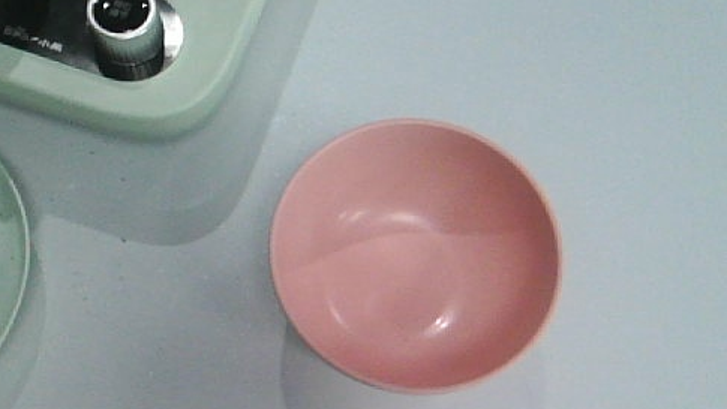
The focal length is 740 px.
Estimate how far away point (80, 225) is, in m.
0.398
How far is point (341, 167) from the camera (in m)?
0.357
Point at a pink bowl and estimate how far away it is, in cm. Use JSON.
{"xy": [415, 264], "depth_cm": 38.1}
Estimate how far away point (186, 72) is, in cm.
35.8
